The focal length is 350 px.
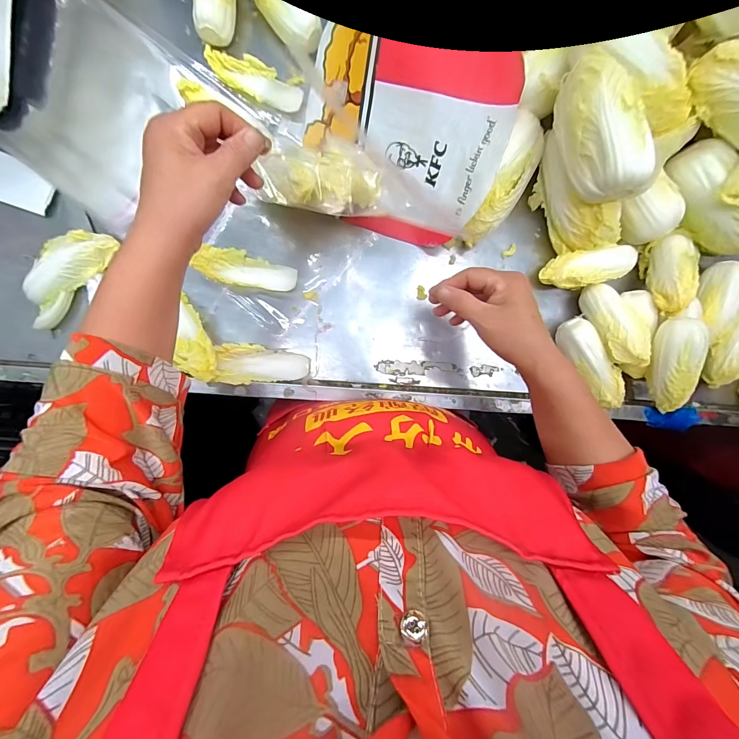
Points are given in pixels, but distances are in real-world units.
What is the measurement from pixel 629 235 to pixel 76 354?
596mm

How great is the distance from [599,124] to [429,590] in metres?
0.441

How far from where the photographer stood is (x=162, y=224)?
0.244 m

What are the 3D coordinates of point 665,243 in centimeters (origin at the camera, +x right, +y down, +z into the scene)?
(37.6, -16.0, 44.0)

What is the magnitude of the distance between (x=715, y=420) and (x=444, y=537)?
1.648ft

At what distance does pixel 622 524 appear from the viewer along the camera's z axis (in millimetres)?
278

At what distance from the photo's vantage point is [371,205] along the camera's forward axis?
0.403 meters

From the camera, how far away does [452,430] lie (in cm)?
33.7

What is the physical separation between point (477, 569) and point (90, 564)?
214mm

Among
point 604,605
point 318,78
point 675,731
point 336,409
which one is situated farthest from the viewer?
point 318,78

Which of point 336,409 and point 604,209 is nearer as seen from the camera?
point 336,409

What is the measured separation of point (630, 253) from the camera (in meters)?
0.444

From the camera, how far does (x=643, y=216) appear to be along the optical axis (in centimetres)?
42.1

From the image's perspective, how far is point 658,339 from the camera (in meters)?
0.426

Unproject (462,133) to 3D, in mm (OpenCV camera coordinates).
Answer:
(109, -277, 407)

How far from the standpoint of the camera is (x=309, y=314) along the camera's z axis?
46.0cm

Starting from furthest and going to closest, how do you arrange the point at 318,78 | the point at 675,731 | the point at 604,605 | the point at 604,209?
the point at 318,78, the point at 604,209, the point at 604,605, the point at 675,731

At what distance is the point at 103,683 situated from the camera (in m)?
0.143

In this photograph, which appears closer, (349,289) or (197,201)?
(197,201)

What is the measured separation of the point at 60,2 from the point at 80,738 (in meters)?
0.763

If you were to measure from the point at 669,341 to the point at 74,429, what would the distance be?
0.592 meters

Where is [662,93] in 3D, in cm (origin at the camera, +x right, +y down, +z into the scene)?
(30.5, -28.7, 36.1)

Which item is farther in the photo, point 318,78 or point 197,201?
point 318,78
